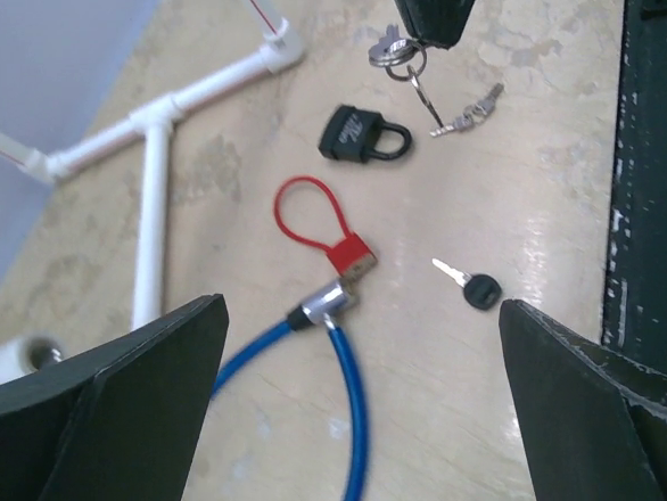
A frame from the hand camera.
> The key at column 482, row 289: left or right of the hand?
right
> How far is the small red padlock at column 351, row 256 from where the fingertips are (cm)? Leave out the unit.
27.0
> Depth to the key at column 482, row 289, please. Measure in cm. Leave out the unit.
37.7
